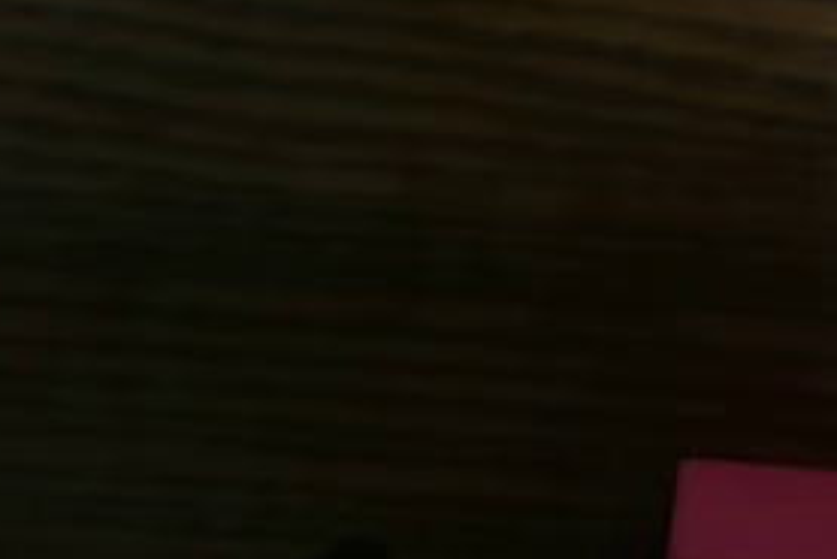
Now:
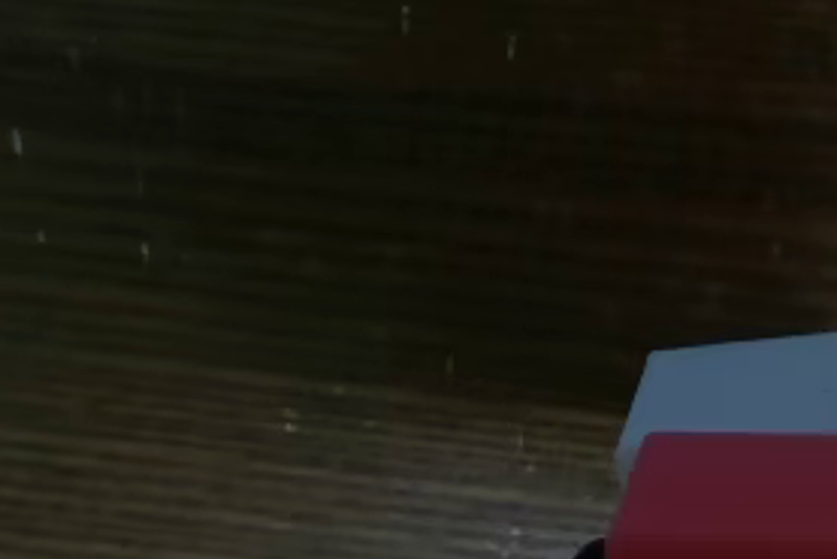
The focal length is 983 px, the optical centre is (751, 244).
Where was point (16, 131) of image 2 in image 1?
out of view
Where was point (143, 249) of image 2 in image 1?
out of view
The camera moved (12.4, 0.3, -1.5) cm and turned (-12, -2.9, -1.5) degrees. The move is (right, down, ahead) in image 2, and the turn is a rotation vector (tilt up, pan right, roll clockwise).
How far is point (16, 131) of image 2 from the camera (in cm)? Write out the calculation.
Match in image 1: out of view, so can't triangulate
Estimated depth ≈ 12.4 cm
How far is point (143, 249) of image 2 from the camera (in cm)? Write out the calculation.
Match in image 1: out of view, so can't triangulate
Estimated depth ≈ 12.9 cm
